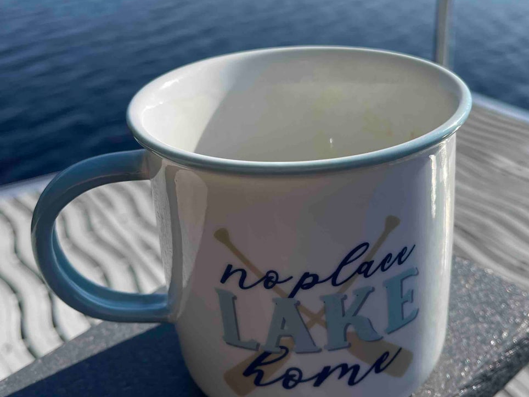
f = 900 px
how far away is the mug handle at <60, 262> from the camera in this shot
Measure in cm.
27.3 cm.
Find the depth of the blue mug rim at <311, 165>. Measure in cm.
22.9 cm.
For this image, determine the depth of the spot at pixel <305, 117>. Measure in cm.
33.4 cm.
What depth does the camera see the spot at pixel <229, 141> at in cm?
32.6 cm.
what is distance of the spot at pixel <196, 171> to the camera
Measure in cm.
23.7 cm.
Quick one: depth of the spot at pixel <387, 268> in cm?
24.8 cm.
